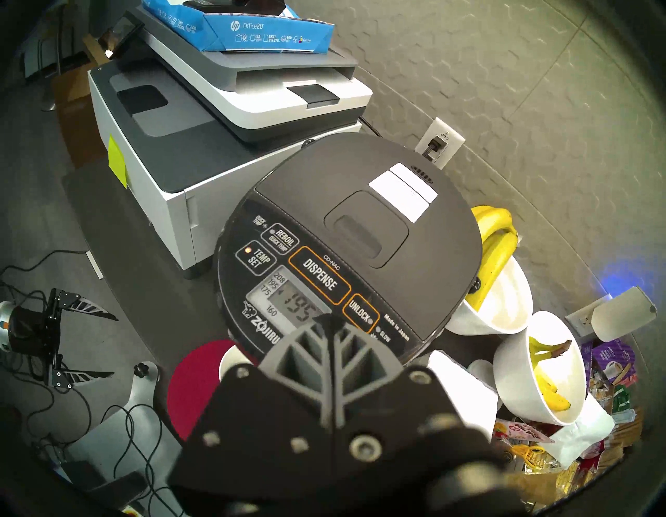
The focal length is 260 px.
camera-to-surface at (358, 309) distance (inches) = 6
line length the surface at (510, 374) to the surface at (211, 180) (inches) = 22
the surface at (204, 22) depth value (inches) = 9
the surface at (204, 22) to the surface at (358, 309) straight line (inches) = 14
